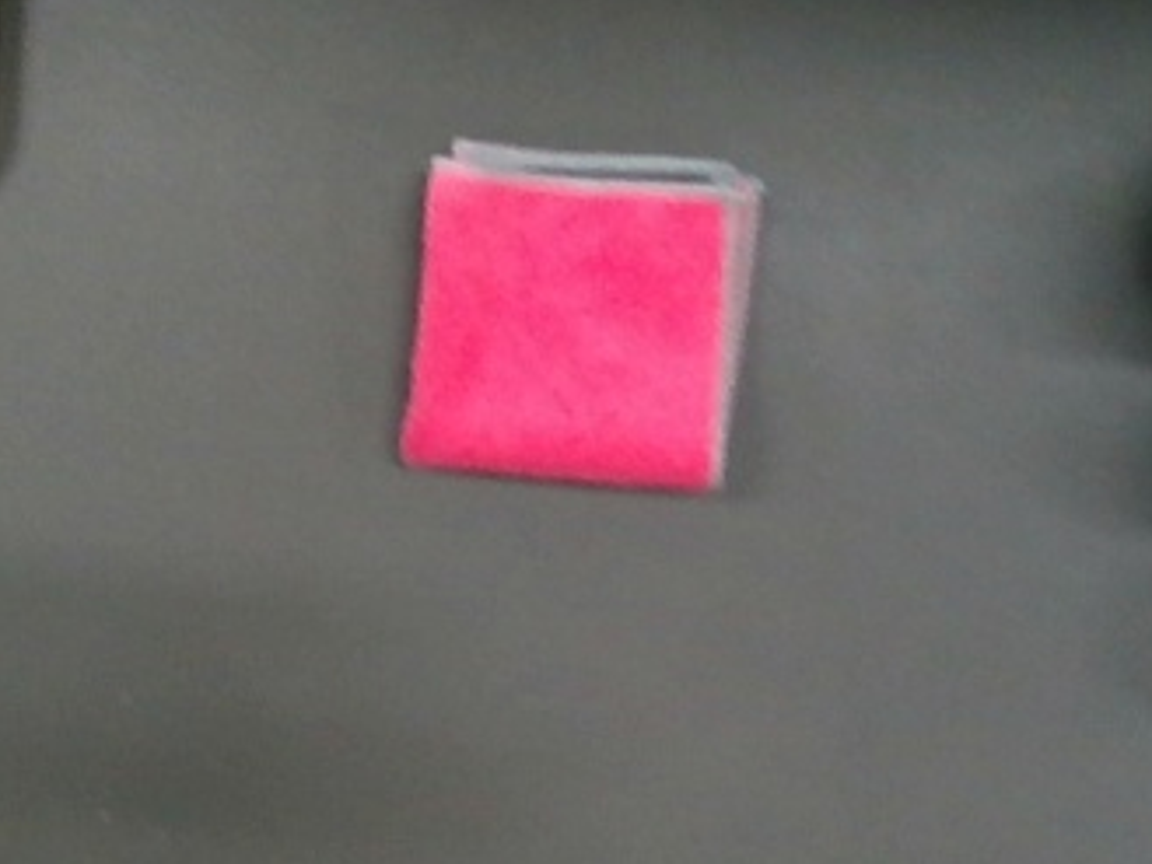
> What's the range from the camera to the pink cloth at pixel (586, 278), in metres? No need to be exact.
0.50 m
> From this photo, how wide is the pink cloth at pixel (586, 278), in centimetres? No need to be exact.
12 cm
